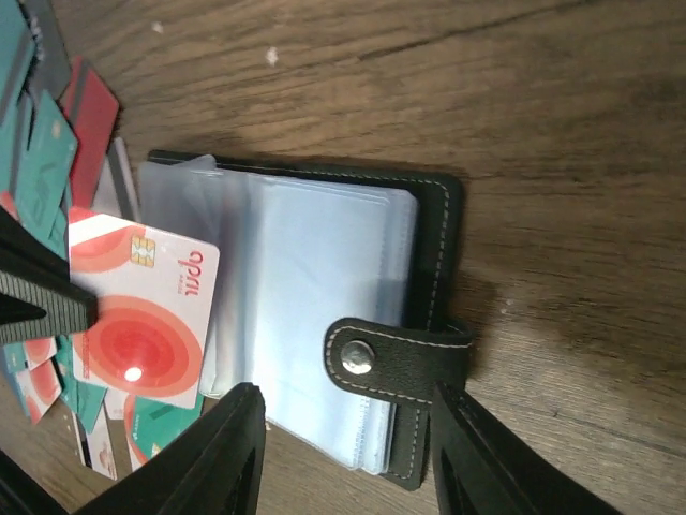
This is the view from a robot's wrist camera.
the surface at (344,353) distance from viewpoint (millimeters):
117
the surface at (403,19) depth value (millimeters):
123
Euclidean the surface at (99,326)–the surface at (495,197) (millimeters):
154
the surface at (99,326) depth (from camera) (millimeters):
165
distance camera to the surface at (432,247) (millimeters):
121
more distant of the surface at (495,197) / the surface at (440,466):
surface at (495,197)
